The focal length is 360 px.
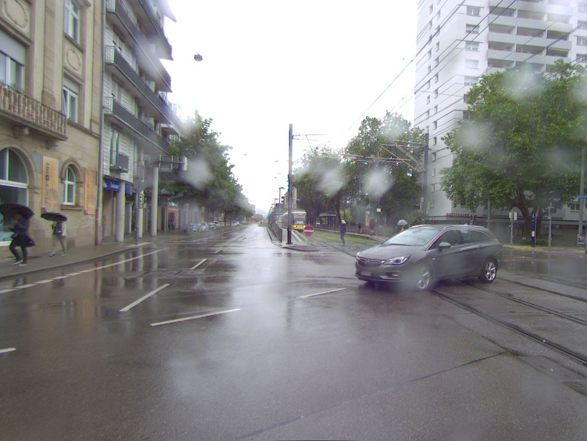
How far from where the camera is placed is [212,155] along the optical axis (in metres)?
41.2

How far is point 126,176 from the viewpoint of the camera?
82.7ft

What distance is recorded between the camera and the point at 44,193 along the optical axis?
614 inches

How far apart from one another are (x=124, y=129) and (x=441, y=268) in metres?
23.0

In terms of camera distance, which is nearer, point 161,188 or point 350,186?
point 161,188

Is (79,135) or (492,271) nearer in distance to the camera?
(492,271)

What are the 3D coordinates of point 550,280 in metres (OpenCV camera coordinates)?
(6.94, 1.56, 9.28)

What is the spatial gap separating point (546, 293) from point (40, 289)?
691 inches

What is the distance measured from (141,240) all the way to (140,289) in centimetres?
295

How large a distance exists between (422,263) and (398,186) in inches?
2270

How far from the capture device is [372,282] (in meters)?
8.39

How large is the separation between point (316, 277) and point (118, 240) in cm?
1275

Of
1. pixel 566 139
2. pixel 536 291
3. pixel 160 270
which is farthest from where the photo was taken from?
pixel 566 139

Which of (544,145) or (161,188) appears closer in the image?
(544,145)

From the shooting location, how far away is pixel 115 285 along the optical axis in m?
24.6

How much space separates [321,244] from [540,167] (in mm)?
34923

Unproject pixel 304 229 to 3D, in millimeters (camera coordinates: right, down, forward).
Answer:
(643, 505, 19866)

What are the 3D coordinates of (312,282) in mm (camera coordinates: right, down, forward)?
(1051, 3244, 19721)

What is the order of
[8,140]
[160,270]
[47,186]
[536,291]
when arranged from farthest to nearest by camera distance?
[47,186] → [8,140] → [160,270] → [536,291]

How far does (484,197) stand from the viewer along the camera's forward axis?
168 feet

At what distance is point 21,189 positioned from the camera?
48.4 ft

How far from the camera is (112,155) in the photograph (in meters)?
22.8

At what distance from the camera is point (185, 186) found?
40780 millimetres
